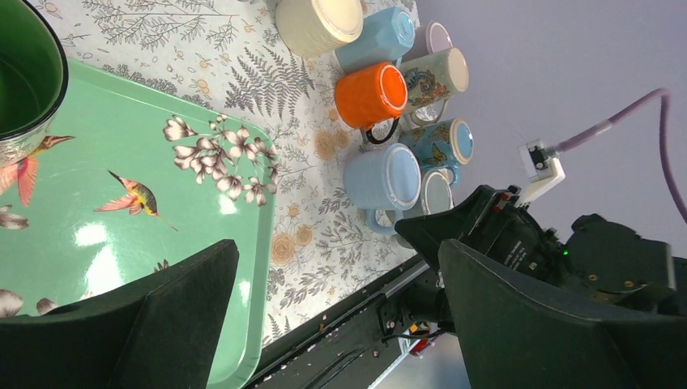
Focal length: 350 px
### Where in the image do you see a green mug, and how far from the camera (in centimeters)?
[28, 76], 27 cm

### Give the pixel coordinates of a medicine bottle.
I'd need a view that shows the medicine bottle, and this one doesn't.

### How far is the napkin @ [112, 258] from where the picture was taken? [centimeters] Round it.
I'd need a view that shows the napkin, and this one doesn't.

